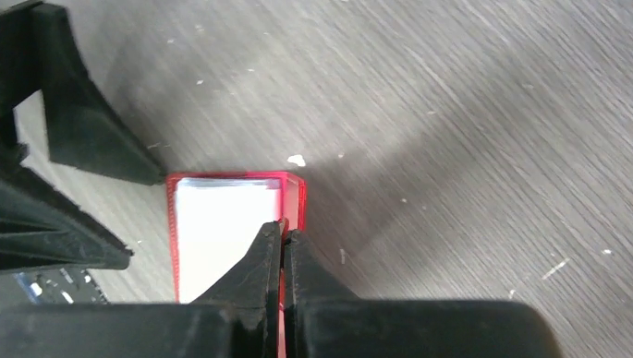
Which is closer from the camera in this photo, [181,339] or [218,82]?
[181,339]

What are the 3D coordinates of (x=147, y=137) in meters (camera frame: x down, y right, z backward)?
(-0.029, -0.118, -0.272)

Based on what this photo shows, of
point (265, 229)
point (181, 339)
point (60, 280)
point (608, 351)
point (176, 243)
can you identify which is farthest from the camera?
point (60, 280)

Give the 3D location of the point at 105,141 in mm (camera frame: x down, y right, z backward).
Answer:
(-24, -135, -247)

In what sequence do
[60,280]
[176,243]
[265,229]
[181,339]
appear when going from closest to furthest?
1. [181,339]
2. [265,229]
3. [176,243]
4. [60,280]

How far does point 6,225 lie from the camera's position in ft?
0.586

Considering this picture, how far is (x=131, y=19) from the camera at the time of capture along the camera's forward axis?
265 millimetres

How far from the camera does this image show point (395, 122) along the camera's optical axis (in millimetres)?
230

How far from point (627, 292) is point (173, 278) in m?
0.272

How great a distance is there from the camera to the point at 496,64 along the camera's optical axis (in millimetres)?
214

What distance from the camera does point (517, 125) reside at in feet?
0.704

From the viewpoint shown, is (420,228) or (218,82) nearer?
(420,228)

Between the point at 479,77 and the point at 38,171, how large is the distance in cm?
32.1

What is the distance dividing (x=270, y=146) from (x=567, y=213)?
0.550 ft

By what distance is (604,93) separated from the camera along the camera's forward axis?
204mm

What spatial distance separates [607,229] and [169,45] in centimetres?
27.4

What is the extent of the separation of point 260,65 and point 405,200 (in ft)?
0.393

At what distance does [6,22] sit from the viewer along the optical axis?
0.620ft

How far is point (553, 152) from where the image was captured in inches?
8.35

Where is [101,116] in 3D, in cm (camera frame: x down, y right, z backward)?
(-3.9, -13.3, -23.9)

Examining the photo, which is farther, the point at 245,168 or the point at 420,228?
the point at 245,168

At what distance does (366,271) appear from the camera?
244 millimetres

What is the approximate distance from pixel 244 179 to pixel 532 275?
173 millimetres
